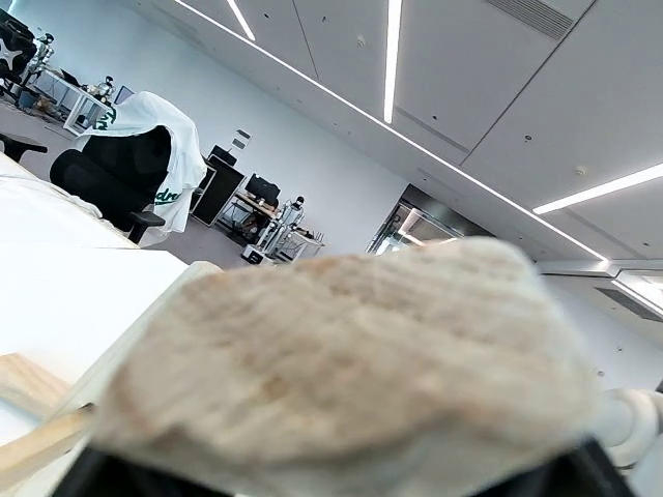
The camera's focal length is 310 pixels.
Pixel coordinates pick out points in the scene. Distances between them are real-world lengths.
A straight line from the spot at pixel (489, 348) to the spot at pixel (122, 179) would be 73.9 inches long.
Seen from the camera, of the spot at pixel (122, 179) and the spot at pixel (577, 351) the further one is the spot at pixel (122, 179).
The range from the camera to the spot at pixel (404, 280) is 2.4 inches.
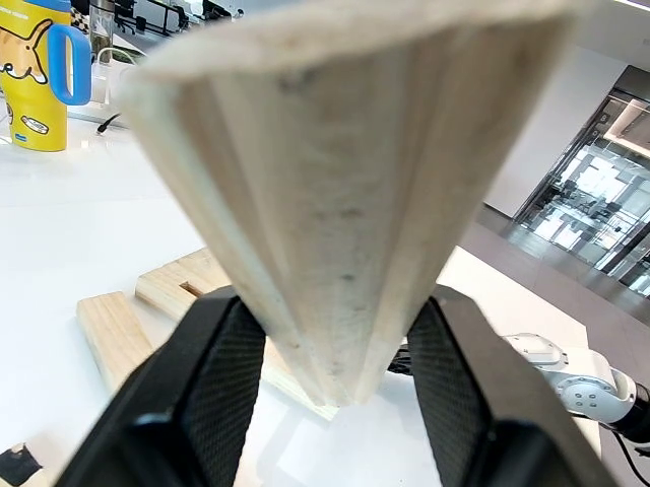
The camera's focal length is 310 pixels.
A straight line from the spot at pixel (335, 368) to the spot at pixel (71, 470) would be 2.6 inches long.
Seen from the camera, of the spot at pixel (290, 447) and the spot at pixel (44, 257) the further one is the spot at pixel (44, 257).
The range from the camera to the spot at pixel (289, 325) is 3.1 inches.
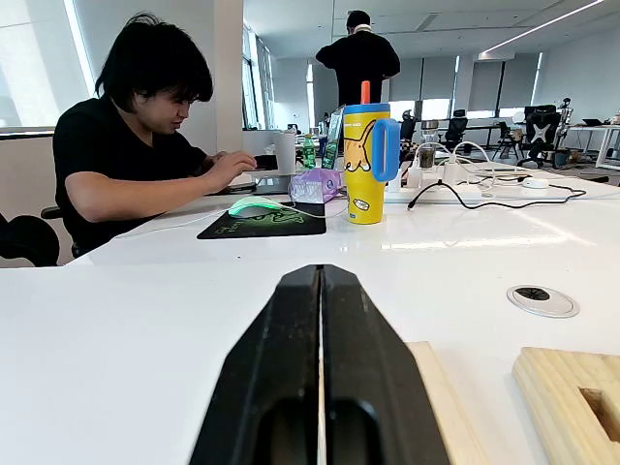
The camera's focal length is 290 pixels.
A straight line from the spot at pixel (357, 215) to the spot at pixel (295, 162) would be 31.3 inches long.
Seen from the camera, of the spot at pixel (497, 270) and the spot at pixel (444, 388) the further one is the spot at pixel (497, 270).
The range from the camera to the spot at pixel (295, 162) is 50.4 inches.
